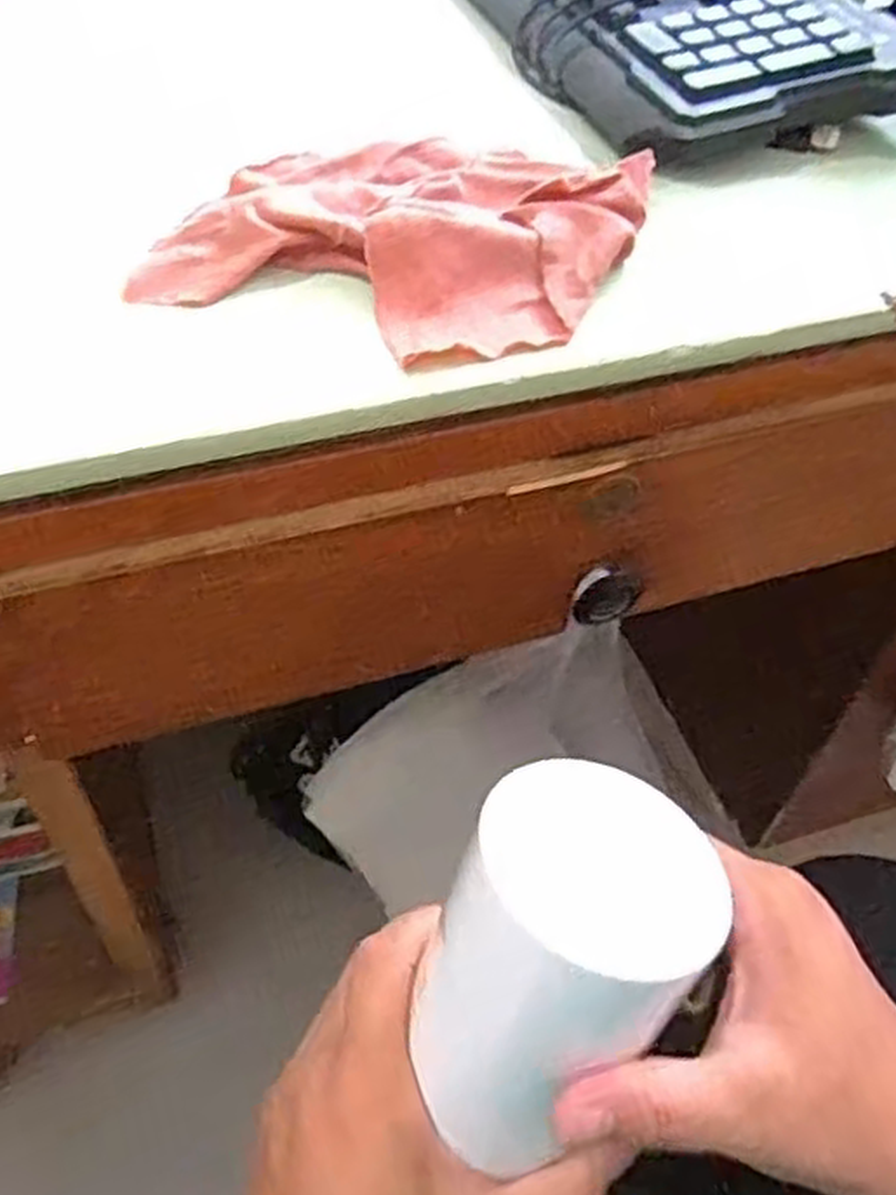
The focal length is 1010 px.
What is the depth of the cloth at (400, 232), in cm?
39.8
